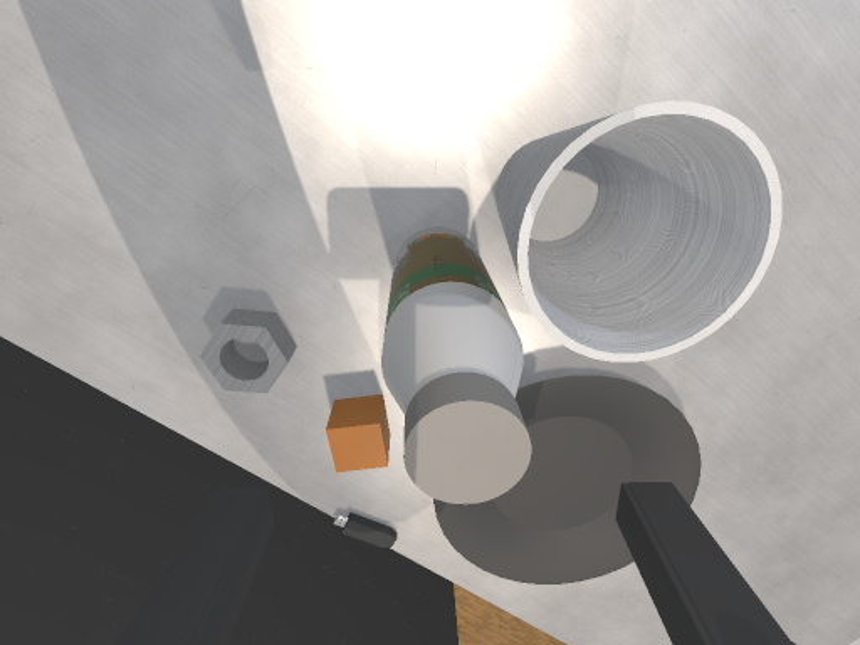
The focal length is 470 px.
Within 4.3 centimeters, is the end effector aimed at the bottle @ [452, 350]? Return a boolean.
True
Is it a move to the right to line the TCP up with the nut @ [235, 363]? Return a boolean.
False
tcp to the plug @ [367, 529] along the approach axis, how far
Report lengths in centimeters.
Around 14.7 centimeters
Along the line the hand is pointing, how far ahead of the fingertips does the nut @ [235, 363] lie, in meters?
Around 0.143 meters
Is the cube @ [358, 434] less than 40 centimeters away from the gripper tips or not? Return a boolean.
True
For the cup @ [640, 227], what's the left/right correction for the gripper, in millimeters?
Right by 82 millimeters
